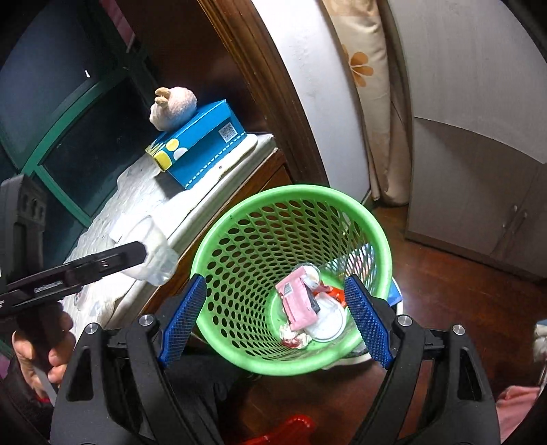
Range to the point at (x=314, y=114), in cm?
43.9 cm.

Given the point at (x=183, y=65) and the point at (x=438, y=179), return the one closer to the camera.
The point at (x=183, y=65).

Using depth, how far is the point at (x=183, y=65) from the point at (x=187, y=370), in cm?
61.8 cm.

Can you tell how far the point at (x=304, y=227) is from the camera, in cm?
38.1 cm.

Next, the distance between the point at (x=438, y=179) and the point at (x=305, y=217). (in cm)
39.1 cm.

